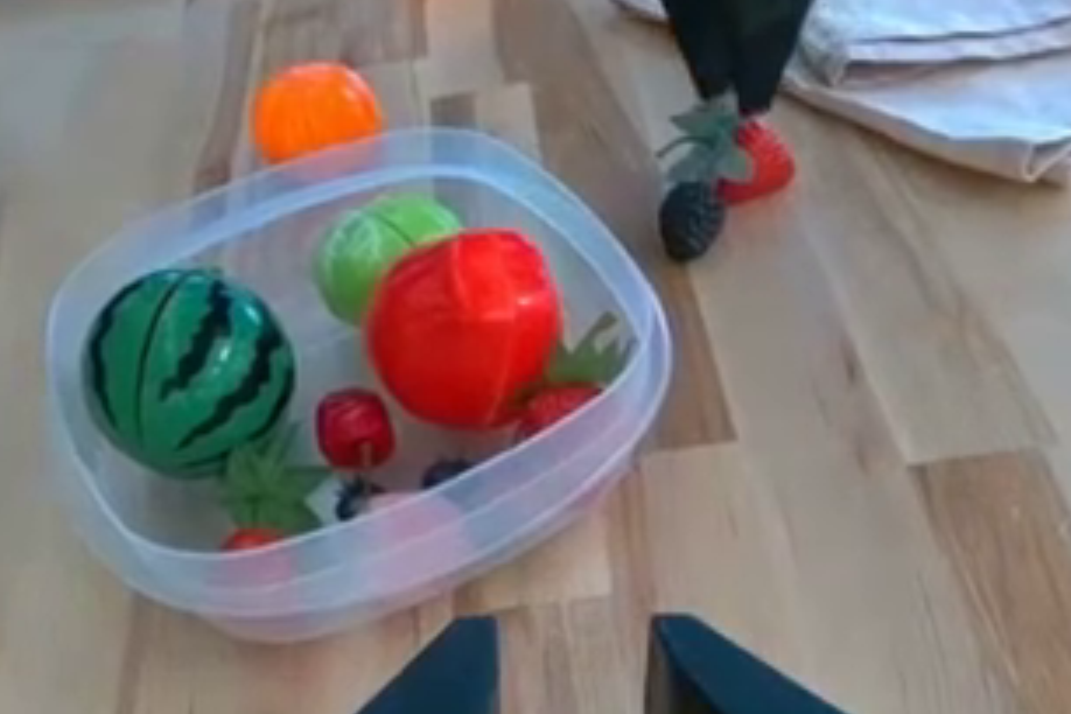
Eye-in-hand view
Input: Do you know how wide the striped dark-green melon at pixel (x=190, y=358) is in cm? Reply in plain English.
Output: Approximately 5.6 centimeters.
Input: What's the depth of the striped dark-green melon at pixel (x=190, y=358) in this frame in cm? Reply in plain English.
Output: About 30.4 centimeters.
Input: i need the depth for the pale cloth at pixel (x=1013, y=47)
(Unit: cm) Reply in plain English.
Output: Roughly 44.1 centimeters from the viewpoint.
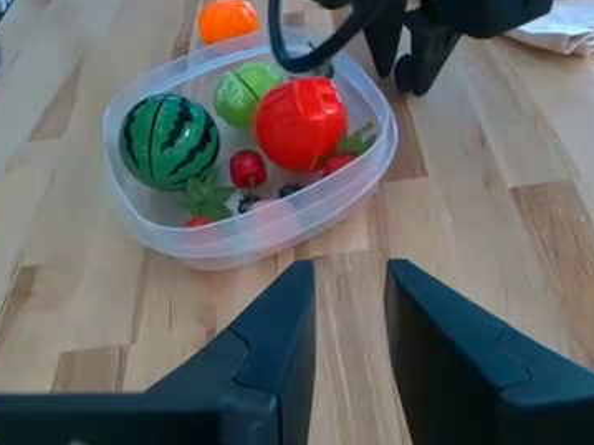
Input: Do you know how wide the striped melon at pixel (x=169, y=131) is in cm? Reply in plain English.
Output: Approximately 5.6 centimeters.
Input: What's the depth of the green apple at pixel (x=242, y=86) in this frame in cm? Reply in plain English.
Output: About 33.6 centimeters.
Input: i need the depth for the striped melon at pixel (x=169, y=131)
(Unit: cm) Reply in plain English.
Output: Roughly 30.3 centimeters from the viewpoint.
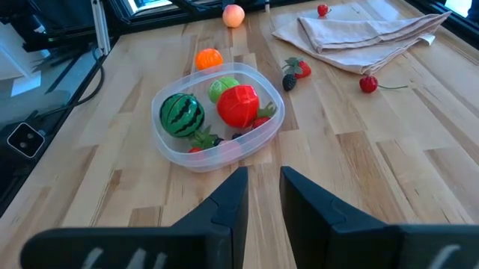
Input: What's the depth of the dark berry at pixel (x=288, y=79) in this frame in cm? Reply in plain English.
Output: About 38.5 centimeters.
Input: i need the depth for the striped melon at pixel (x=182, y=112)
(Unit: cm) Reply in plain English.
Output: Roughly 30.3 centimeters from the viewpoint.
